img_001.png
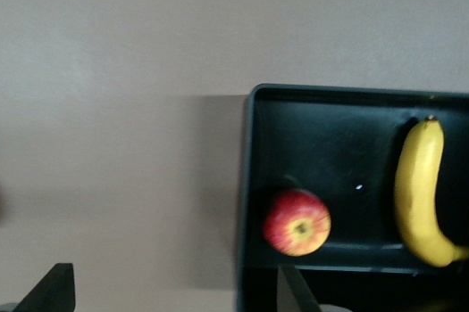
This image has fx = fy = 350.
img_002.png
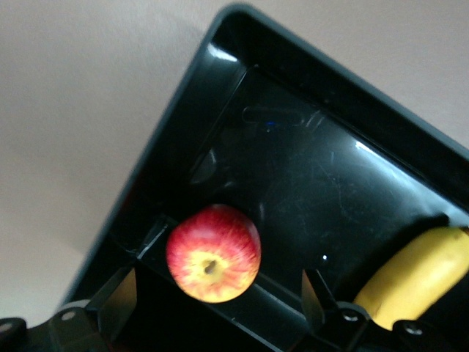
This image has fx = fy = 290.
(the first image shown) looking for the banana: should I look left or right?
Right.
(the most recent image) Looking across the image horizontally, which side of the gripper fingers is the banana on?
Right.
